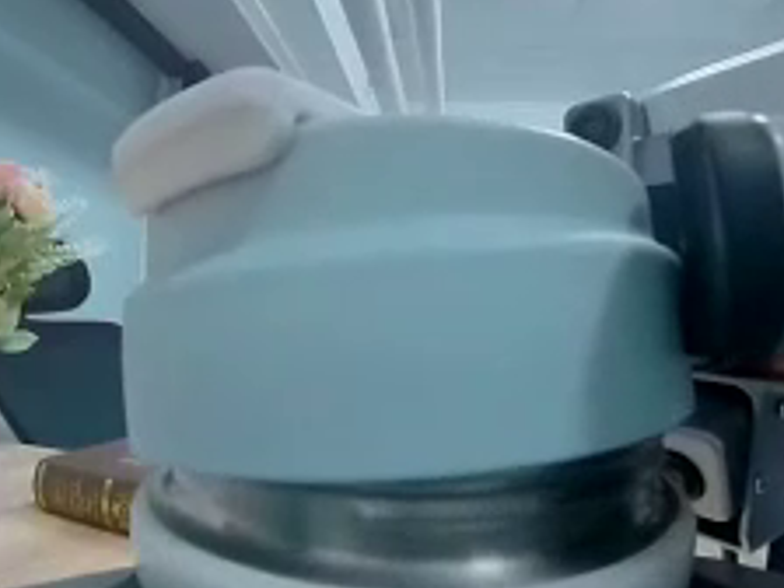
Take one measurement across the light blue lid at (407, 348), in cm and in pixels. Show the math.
Real span ≈ 3.8 cm
Opposite edges: (407, 117), (407, 477)
Apparent span = 477 - 117 = 360 px
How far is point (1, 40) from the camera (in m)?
0.90
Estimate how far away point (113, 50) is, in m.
1.29
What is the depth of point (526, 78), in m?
3.38
